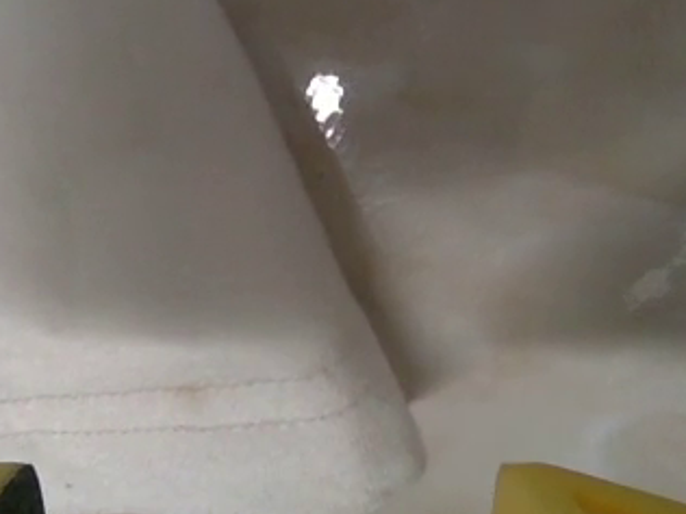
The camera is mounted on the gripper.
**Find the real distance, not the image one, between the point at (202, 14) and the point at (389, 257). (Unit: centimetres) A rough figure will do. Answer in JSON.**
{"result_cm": 4}

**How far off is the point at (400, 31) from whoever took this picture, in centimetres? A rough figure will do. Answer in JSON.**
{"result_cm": 9}

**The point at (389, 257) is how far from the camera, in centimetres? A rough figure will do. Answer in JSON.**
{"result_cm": 11}

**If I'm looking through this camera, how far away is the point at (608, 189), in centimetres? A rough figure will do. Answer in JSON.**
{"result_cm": 10}

